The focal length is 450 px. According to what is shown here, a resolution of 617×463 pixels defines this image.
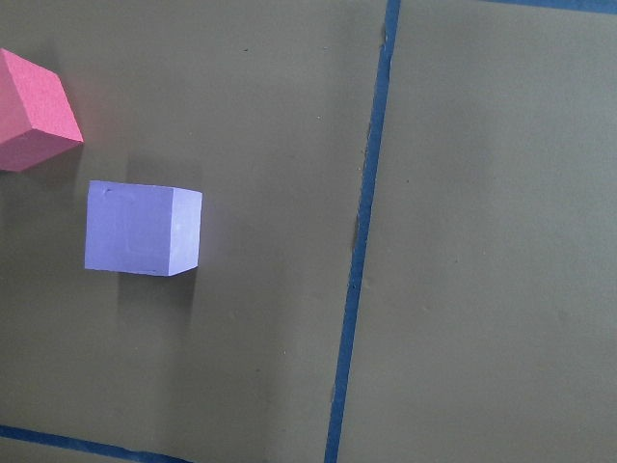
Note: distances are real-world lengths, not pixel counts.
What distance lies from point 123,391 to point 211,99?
0.808 feet

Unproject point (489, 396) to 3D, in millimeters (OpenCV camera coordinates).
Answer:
(138, 129, 343)

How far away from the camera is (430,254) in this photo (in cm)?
34.4

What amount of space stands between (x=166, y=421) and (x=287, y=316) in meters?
0.13

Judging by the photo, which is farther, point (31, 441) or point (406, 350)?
point (31, 441)

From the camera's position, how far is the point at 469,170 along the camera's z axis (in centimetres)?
34.0

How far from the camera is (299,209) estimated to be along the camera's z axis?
35.0 centimetres

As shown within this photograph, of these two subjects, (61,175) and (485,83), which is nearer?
(485,83)

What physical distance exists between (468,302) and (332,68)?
0.683ft

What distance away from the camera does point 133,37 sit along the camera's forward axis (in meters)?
0.36

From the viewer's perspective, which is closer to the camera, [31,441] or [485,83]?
[485,83]

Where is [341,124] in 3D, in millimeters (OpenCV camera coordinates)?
(25, -82, 346)

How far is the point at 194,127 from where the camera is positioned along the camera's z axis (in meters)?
0.35

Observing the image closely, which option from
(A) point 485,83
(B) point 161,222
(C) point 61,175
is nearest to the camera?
(B) point 161,222

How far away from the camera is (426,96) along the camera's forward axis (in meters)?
0.34

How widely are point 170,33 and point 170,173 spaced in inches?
4.36

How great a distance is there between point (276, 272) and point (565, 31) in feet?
0.93

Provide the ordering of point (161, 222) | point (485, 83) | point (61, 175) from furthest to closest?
point (61, 175)
point (485, 83)
point (161, 222)

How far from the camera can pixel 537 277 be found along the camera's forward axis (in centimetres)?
33.8

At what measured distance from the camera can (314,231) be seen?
35.0 centimetres

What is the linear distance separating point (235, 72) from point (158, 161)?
93 mm

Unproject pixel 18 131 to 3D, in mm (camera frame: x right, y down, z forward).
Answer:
(-197, -67, 301)

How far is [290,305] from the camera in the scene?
35.3 centimetres
